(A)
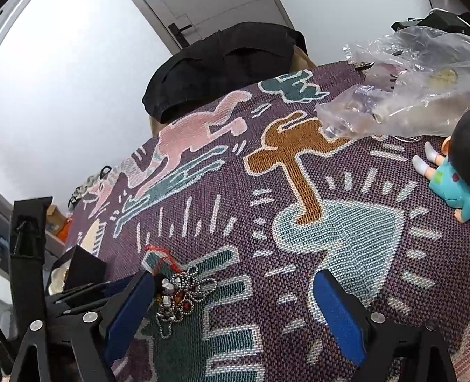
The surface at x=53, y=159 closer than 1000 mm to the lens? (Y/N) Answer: N
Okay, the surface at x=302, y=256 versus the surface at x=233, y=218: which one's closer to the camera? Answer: The surface at x=302, y=256 is nearer the lens.
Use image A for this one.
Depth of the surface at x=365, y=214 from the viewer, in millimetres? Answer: I'd say 153 mm.
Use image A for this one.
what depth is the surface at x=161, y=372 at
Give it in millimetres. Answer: Depth: 131 mm.
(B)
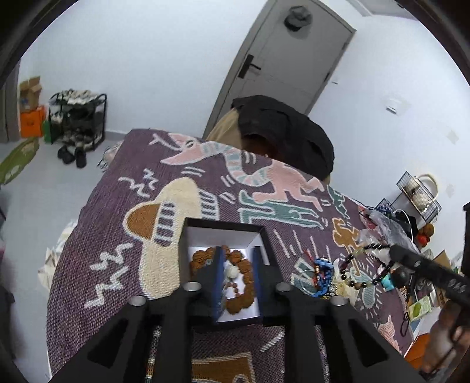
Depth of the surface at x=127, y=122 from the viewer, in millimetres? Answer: The camera is 1350 mm from the surface at x=127, y=122.
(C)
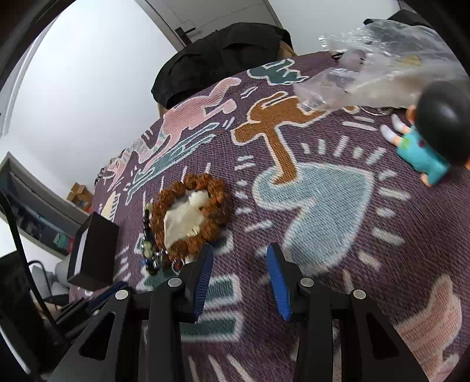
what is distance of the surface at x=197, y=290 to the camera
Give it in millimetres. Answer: Close to 79 mm.
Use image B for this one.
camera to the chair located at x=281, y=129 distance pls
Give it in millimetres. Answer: Around 612 mm.
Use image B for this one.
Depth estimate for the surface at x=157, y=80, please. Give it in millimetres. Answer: I'd estimate 1148 mm.
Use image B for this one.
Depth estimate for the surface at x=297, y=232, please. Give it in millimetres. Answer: I'd say 352 mm.
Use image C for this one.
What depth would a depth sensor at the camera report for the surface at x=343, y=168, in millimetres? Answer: The depth is 143 mm.
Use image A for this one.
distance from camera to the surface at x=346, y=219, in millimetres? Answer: Estimated at 159 mm.
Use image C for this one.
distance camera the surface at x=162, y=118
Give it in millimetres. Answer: I'd estimate 378 mm.
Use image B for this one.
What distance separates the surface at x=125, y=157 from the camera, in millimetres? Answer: It's about 290 mm away.
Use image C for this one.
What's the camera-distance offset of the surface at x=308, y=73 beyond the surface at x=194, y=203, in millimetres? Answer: Looks like 86 mm.
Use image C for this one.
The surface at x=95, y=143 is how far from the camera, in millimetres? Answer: The camera is 1449 mm from the surface at x=95, y=143.
